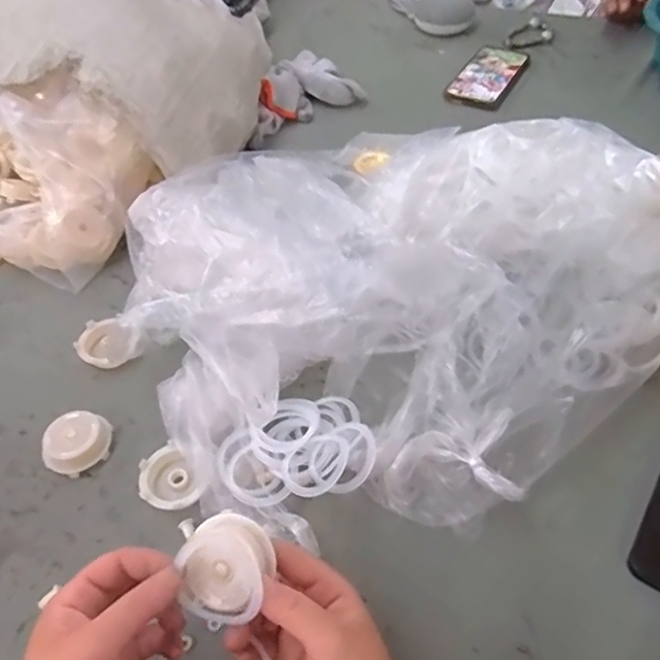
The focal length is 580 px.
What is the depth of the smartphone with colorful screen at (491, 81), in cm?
84.6
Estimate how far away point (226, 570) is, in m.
0.318
